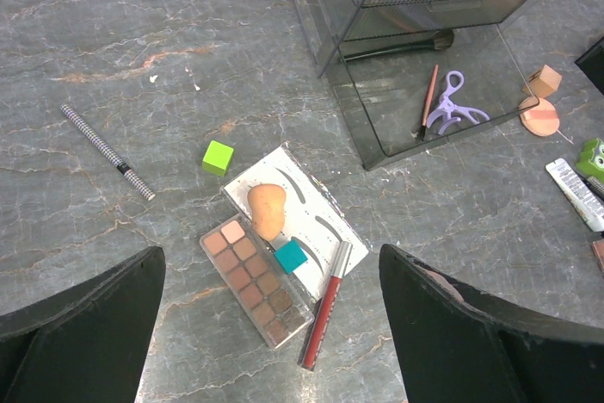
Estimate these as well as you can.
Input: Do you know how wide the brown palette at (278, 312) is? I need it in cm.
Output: 4.9cm
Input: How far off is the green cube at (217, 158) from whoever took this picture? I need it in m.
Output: 0.370m
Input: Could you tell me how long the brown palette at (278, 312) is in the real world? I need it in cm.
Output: 12.8cm
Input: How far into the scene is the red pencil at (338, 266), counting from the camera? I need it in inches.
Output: 15.1in
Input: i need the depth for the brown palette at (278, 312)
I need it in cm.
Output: 36.2cm
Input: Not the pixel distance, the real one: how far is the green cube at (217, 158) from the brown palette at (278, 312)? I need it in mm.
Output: 162mm
